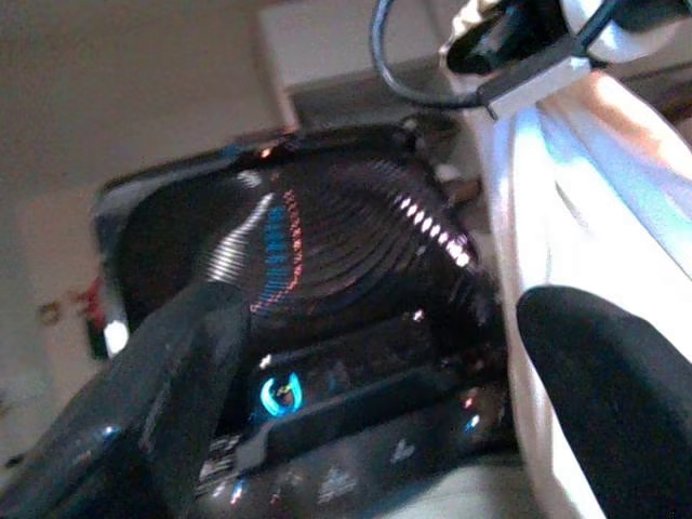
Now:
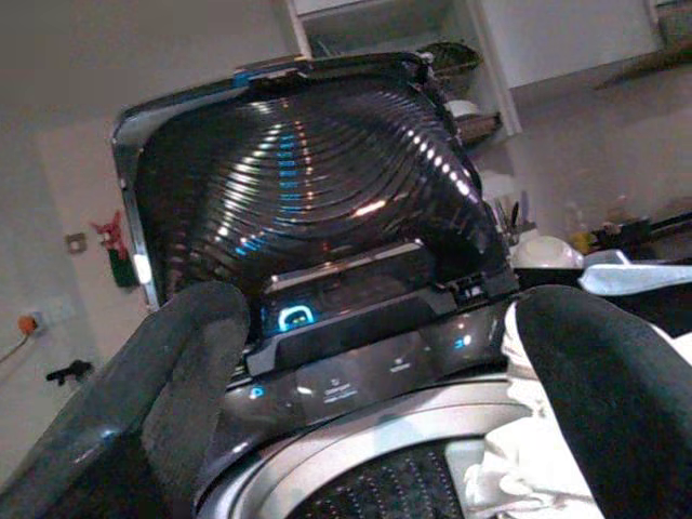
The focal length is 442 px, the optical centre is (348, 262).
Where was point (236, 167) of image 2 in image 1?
[222, 240]
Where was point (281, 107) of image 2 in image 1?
[271, 178]
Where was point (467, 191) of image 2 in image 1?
[466, 261]
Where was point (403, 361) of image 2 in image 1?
[406, 446]
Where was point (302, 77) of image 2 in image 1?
[292, 148]
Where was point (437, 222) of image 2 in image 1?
[437, 293]
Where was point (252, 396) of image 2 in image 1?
[239, 493]
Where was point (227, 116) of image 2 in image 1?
[215, 187]
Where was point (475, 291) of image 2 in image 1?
[479, 365]
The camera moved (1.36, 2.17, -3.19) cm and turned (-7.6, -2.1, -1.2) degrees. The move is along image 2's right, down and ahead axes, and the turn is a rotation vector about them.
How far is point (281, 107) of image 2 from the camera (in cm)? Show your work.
Same point in image 1: (271, 178)
Lens distortion: small
Corrected for the turn = (271, 178) rotated by (7.6, 2.1, 1.2) degrees = (288, 114)
Parallax in x = 288 − 281 = 7 px, too small to triangulate
Depth by eye ≈ 60.7 cm
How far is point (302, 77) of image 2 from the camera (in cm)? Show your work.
Same point in image 1: (292, 148)
Lens distortion: small
Corrected for the turn = (292, 148) rotated by (7.6, 2.1, 1.2) degrees = (309, 82)
Parallax in x = 309 − 302 = 7 px, too small to triangulate
Depth by eye ≈ 62.5 cm
